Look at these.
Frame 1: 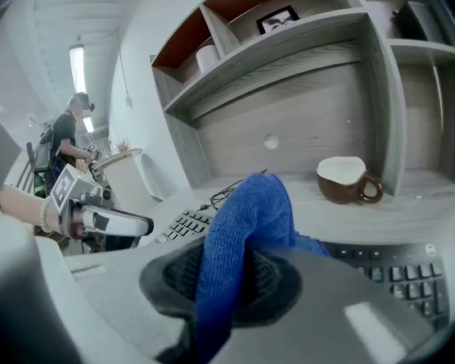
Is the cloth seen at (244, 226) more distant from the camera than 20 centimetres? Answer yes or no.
no
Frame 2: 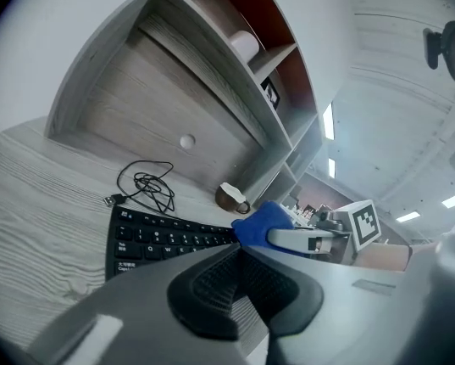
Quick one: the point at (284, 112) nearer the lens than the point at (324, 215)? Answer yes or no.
no
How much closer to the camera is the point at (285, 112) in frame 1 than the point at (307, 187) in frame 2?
453.9 centimetres
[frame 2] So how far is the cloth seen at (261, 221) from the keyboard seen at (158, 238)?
about 15.4 centimetres
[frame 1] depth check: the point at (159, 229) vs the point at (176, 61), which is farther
the point at (176, 61)
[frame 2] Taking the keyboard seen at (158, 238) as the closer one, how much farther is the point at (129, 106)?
about 13.0 centimetres
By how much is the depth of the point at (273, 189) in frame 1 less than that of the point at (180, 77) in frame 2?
18.3 centimetres
